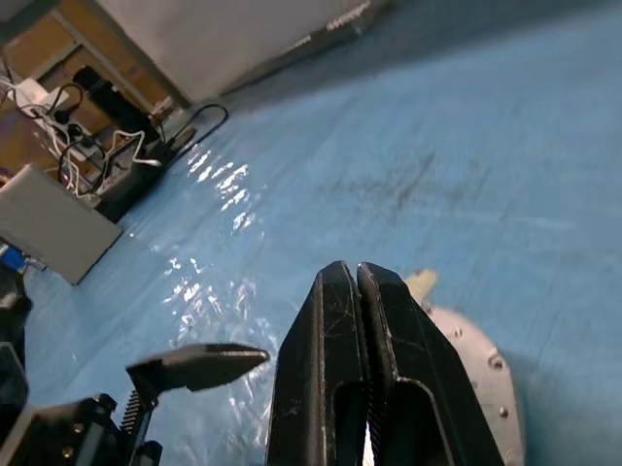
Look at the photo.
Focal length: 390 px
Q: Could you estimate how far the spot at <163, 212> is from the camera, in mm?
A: ~652 millimetres
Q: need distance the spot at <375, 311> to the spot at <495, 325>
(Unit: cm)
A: ~12.9 centimetres
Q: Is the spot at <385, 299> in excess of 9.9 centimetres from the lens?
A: Nope
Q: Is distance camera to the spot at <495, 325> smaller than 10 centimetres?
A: Nope
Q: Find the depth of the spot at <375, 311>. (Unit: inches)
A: ~2.9 inches
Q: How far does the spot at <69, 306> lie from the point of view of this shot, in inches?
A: ~24.7 inches
